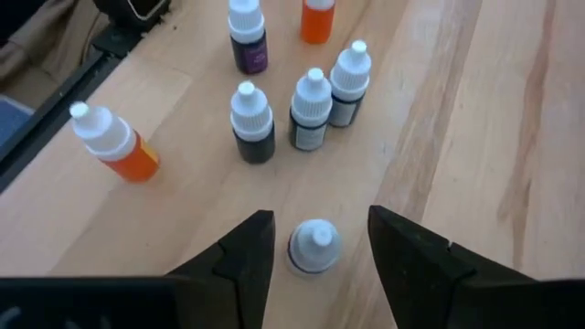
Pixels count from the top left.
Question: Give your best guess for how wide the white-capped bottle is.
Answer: 1.9 centimeters

